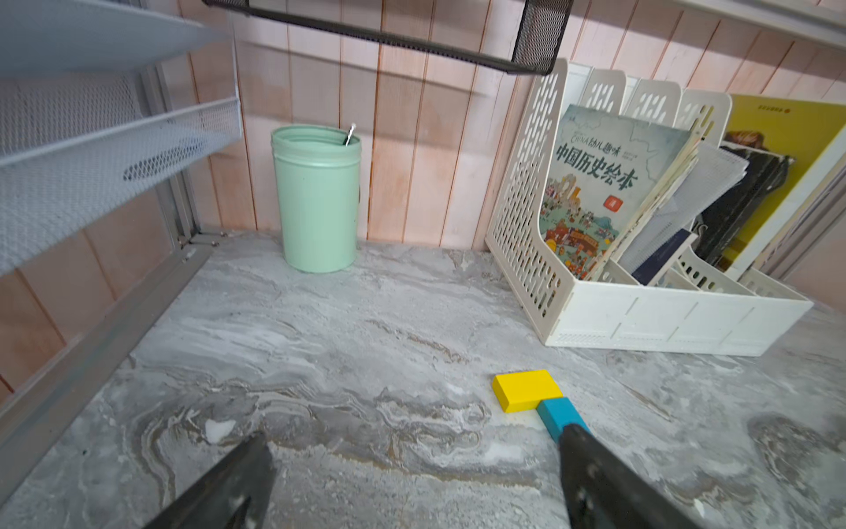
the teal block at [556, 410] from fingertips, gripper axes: Right 13 cm; down 14 cm; forward 12 cm
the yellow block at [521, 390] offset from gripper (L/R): Right 10 cm
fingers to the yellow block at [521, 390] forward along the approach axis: 14 cm
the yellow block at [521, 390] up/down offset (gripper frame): Down 13 cm
